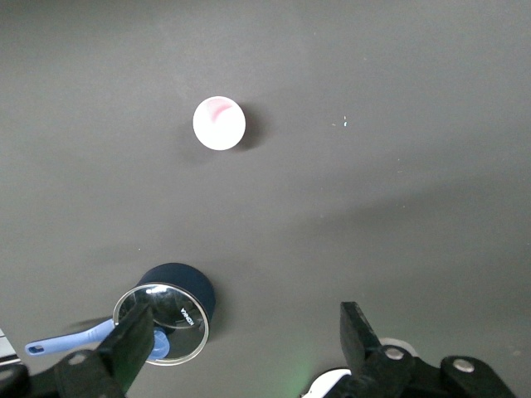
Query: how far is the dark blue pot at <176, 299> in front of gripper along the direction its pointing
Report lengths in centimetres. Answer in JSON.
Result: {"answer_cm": 37.6}
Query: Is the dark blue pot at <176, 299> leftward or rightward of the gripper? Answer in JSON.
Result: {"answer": "left"}
